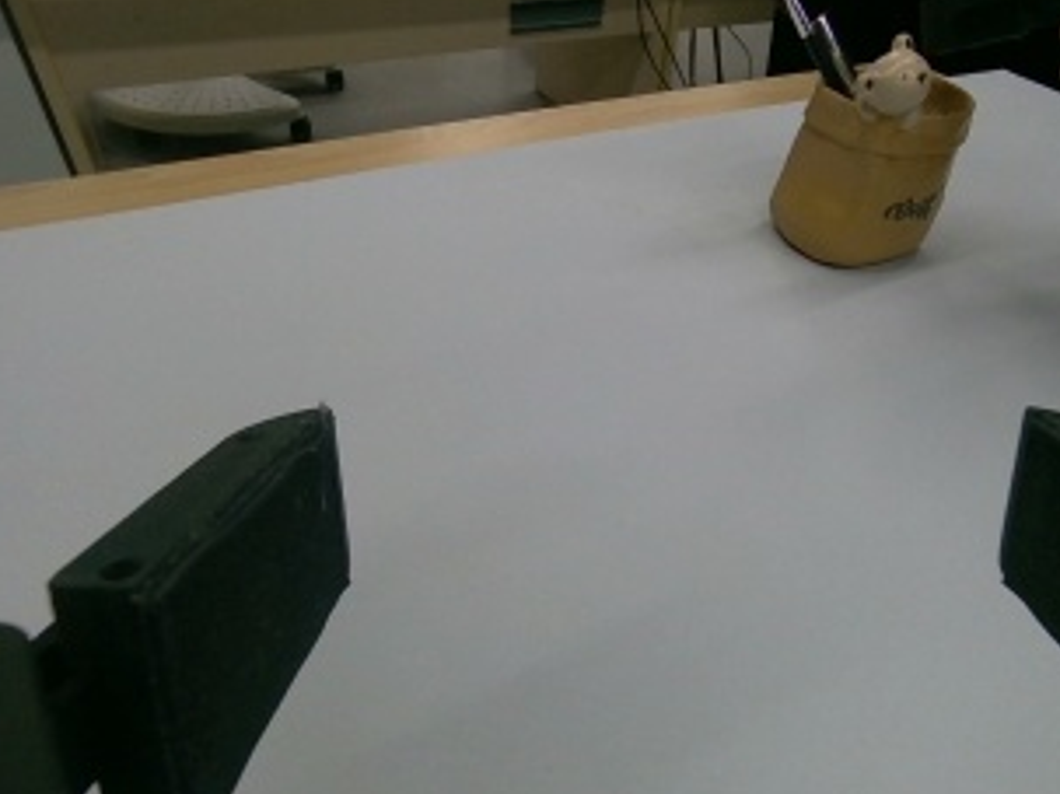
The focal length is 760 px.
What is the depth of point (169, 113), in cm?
165.4
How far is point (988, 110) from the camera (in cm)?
58.3
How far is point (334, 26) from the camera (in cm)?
136.4
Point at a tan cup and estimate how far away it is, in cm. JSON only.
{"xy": [858, 190], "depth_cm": 35.5}
